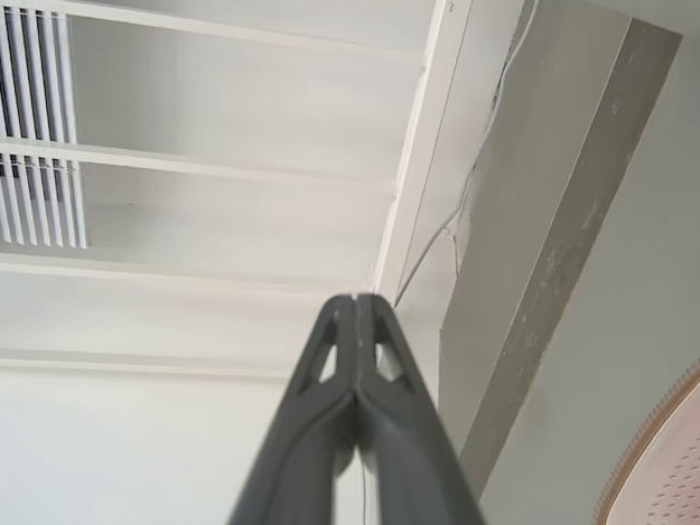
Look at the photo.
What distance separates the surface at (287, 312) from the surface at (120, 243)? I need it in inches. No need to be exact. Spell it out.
Fourteen inches.
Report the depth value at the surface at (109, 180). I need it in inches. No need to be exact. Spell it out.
Forty inches.
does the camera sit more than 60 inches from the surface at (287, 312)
No.
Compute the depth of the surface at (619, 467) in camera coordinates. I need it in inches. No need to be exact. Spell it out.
Eighteen inches.
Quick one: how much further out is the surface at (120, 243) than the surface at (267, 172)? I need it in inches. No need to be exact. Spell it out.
Ten inches.
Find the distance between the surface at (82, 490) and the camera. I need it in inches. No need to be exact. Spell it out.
Thirty-seven inches.
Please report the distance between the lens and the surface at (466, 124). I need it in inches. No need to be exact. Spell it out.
Forty inches.
